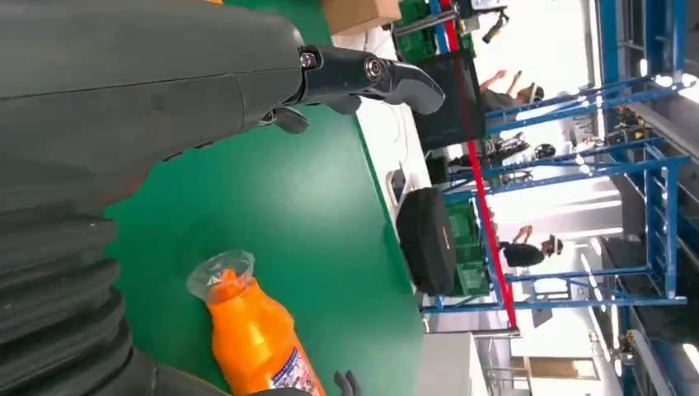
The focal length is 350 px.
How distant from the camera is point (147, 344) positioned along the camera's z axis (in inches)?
11.28

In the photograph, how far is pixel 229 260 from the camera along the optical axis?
35.0cm

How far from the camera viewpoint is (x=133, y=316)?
0.920 ft

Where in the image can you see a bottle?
(250, 335)

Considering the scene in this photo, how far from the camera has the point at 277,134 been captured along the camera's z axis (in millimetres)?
506

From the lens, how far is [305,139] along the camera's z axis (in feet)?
1.884
